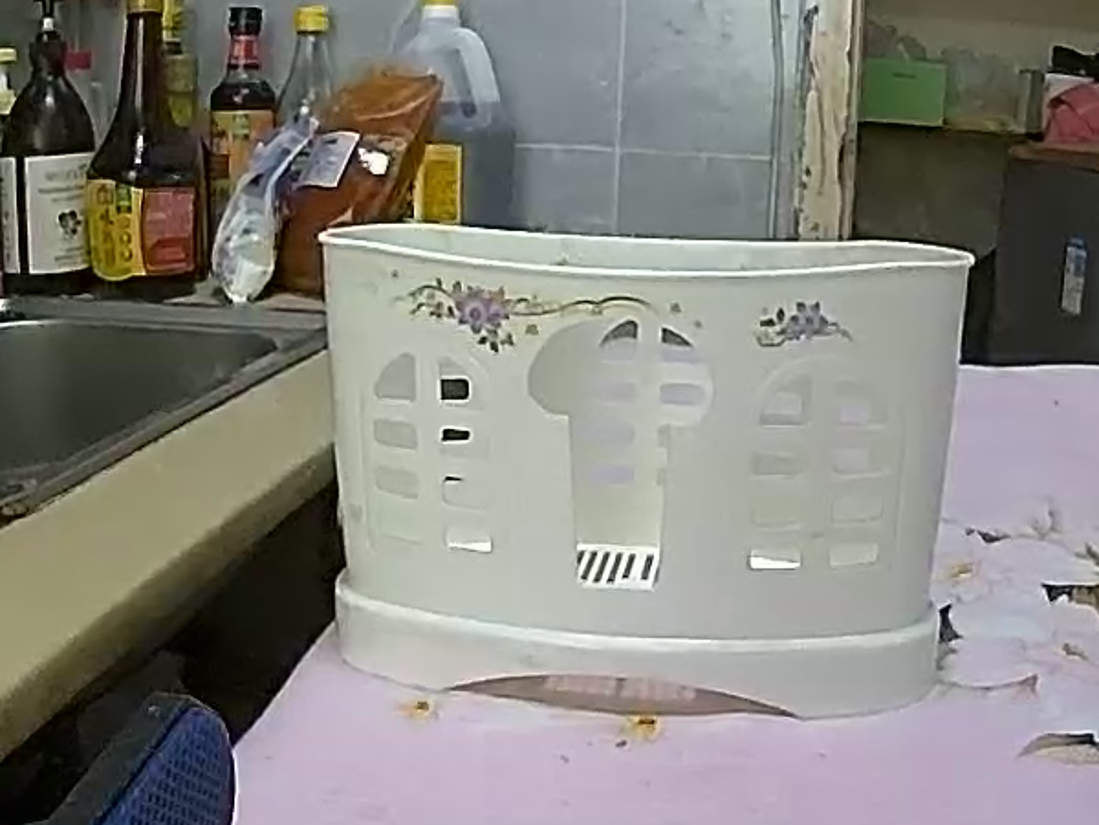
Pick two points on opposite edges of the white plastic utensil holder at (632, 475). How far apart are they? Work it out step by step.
Actual size ≈ 17.5 cm
Edges: (337, 461), (942, 482)
Size in the image = sqrt((942 - 337)^2 + (482 - 461)^2) = 605 px
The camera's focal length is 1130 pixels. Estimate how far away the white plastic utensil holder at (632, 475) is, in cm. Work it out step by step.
Depth = focal length * actual size / size in the image = 1130 * 17.5 / 605 = 32.7 cm
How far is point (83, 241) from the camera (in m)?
0.836
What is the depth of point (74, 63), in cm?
89.5
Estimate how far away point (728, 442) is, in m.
0.296
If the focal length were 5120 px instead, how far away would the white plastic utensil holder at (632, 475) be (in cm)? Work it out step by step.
Depth = focal length * actual size / size in the image = 5120 * 17.5 / 605 = 148.1 cm
